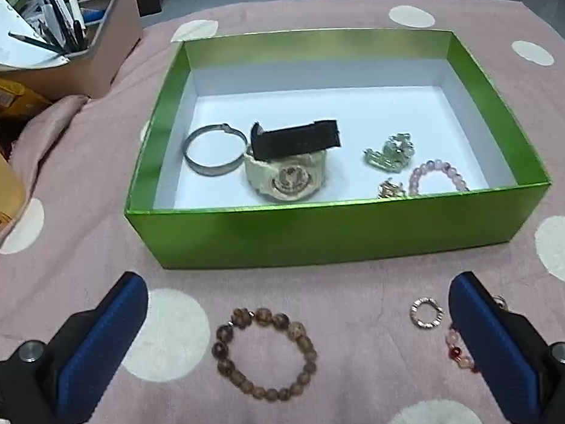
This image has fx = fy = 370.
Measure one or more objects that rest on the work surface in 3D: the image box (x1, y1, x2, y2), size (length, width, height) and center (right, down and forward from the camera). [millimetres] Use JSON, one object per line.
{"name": "green box", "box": [125, 29, 550, 269], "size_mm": [289, 218, 69], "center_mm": [43, -67, 292]}

